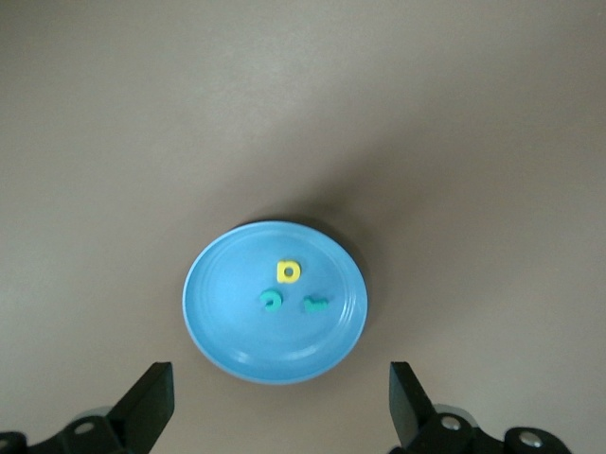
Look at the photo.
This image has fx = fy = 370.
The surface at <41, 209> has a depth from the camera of 376 millimetres.
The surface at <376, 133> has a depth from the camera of 364 millimetres.
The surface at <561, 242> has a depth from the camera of 409 millimetres.
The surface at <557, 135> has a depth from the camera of 372 millimetres.
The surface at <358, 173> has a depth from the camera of 376 millimetres.
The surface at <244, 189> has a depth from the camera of 377 millimetres.
